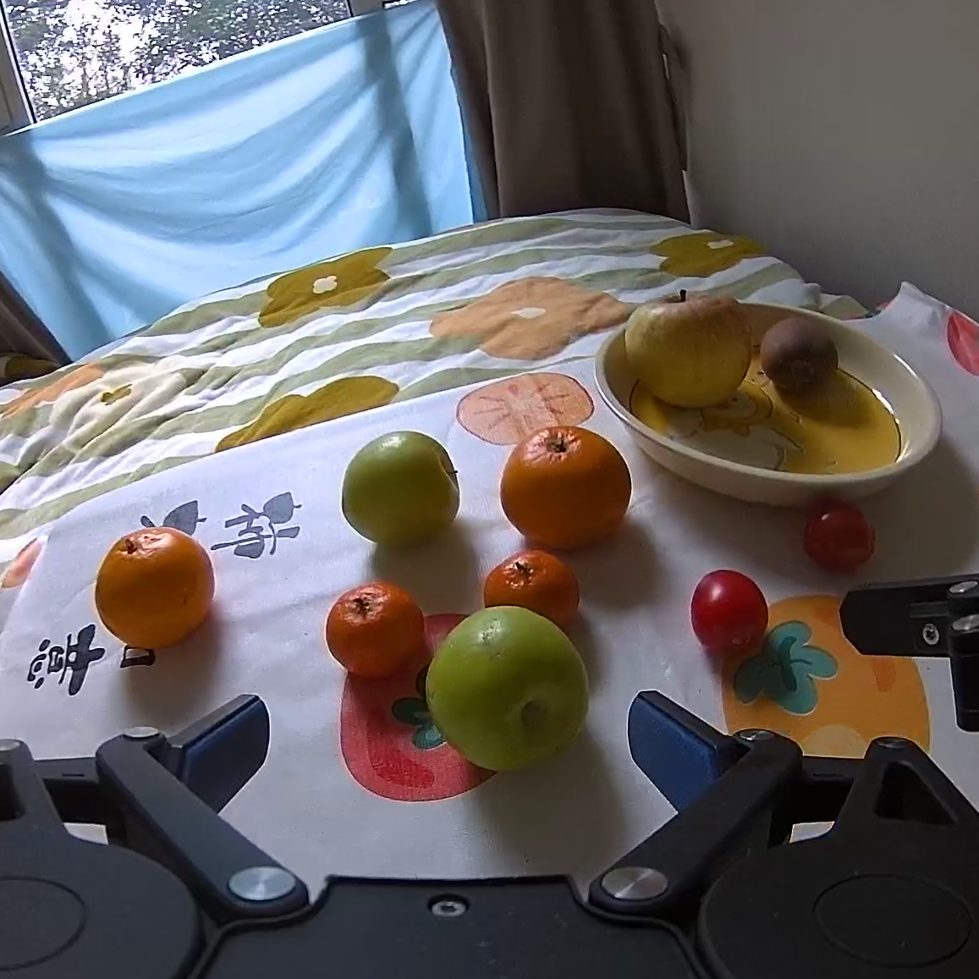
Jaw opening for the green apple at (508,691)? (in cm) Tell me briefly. The span of the green apple at (508,691) from edge to edge is 4.9 centimeters.
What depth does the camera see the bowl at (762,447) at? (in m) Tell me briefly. Along the camera's viewing axis, the bowl at (762,447) is 0.297 meters out.
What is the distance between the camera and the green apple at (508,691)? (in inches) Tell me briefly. The distance from the camera to the green apple at (508,691) is 7.2 inches.
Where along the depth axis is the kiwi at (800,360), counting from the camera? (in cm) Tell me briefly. The depth of the kiwi at (800,360) is 30.2 centimeters.
